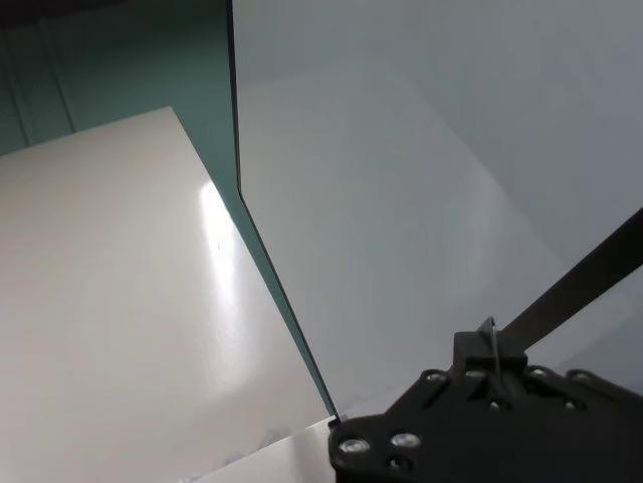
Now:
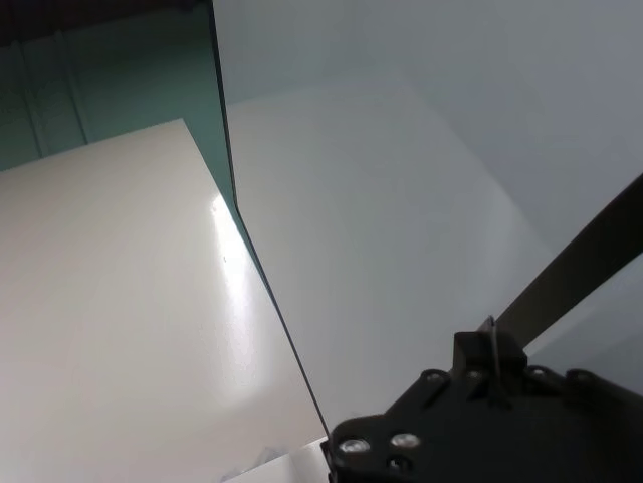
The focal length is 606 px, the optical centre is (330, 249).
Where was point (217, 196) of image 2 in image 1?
[207, 184]
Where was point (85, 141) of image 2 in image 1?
[73, 130]
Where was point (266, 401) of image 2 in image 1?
[264, 387]
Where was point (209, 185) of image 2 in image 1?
[199, 173]
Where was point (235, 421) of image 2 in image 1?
[234, 406]
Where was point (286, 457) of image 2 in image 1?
[290, 438]
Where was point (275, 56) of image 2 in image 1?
[305, 38]
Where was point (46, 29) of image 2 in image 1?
[30, 17]
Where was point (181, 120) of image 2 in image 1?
[169, 108]
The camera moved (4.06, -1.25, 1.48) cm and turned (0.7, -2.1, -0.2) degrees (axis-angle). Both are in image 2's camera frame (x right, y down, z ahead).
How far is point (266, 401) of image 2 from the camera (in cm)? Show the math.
Match in image 1: (264, 387)
Lens distortion: small
Corrected for the turn = (264, 387) rotated by (-0.7, 2.1, 0.2) degrees = (286, 394)
Shift in x = 286 - 266 = 20 px
Pixels from centre = 286 - 330 = -44 px
Depth = (focal length · move right - pixels from centre · move ahead) / shift = (606 · 4.06 - (-44) · 1.48) / 20 = (2460.36 - (-65.12)) / 20 = 2525.48 / 20 = 126.3 cm
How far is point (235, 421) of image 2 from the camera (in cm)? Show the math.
Match in image 1: (234, 406)
Lens distortion: small
Corrected for the turn = (234, 406) rotated by (-0.7, 2.1, 0.2) degrees = (256, 413)
Shift in x = 256 - 235 = 21 px
Pixels from centre = 256 - 330 = -74 px
Depth = (focal length · move right - pixels from centre · move ahead) / shift = (606 · 4.06 - (-74) · 1.48) / 21 = (2460.36 - (-109.52)) / 21 = 2569.88 / 21 = 122.4 cm
